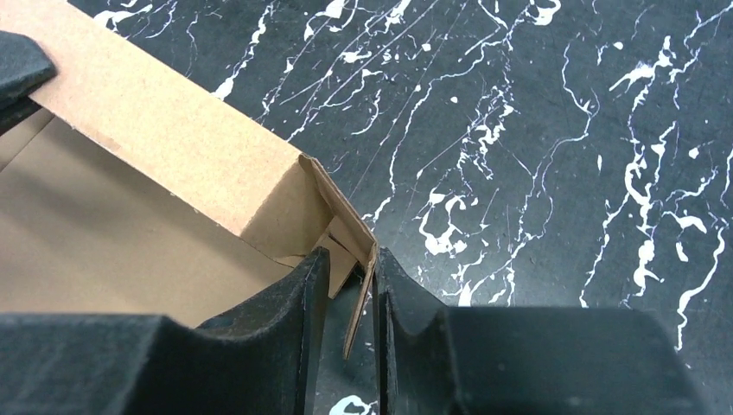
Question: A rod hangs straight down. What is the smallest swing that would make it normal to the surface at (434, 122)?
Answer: 0°

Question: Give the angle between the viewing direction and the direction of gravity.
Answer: 19°

